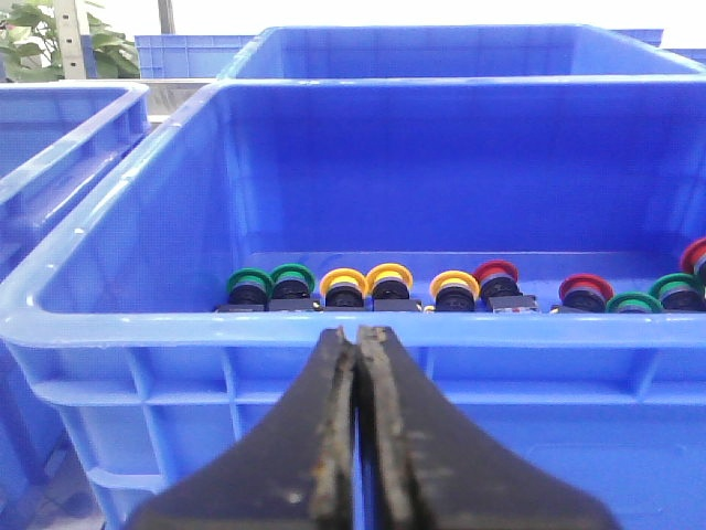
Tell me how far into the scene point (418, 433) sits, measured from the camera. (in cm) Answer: 7.2
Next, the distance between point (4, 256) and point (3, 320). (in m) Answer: 0.108
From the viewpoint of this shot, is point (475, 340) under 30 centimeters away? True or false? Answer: true
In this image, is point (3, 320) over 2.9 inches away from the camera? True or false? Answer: true
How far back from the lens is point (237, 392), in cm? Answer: 17.6
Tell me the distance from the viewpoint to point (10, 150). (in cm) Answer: 45.8
